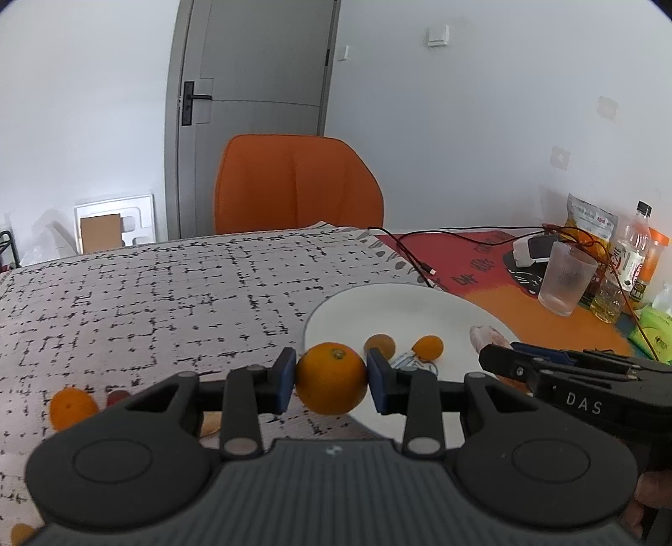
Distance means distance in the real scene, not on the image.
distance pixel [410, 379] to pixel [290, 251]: 37.2 cm.
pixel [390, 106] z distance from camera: 115.1 cm.
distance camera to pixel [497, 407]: 8.0 cm.
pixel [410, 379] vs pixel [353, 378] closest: Pixel [410, 379].
